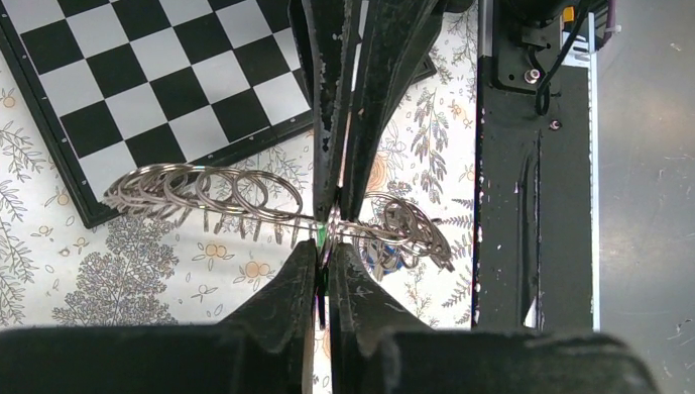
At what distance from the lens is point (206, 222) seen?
330 mm

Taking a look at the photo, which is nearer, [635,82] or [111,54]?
[111,54]

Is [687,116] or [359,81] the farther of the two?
[687,116]

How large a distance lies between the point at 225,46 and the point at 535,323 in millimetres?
368

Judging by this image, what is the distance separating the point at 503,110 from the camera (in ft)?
1.400

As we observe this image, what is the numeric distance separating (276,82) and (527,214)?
262mm

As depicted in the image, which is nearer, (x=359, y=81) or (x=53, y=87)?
(x=359, y=81)

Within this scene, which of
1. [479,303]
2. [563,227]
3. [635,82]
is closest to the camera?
[479,303]

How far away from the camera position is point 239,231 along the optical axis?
35.6 cm

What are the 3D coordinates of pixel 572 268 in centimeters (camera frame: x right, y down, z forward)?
(21.5, 6.8, 41.9)

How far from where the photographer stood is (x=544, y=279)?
411 mm

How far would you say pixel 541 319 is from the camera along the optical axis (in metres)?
0.404

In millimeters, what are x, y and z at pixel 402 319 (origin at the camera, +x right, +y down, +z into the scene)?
(10, 23, 83)

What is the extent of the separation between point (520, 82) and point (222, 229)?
1.032 feet

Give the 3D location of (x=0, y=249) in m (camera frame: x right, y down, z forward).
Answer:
(-0.262, 0.039, 0.315)

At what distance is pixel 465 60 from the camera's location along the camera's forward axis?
427 millimetres

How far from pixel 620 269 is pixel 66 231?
50.1cm

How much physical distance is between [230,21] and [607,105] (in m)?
0.384

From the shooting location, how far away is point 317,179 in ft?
0.370

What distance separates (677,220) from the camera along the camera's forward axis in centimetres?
45.5

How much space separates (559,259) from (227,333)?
44.0 centimetres

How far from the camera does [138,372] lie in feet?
0.101

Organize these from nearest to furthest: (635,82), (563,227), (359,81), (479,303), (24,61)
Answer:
(359,81)
(24,61)
(479,303)
(563,227)
(635,82)
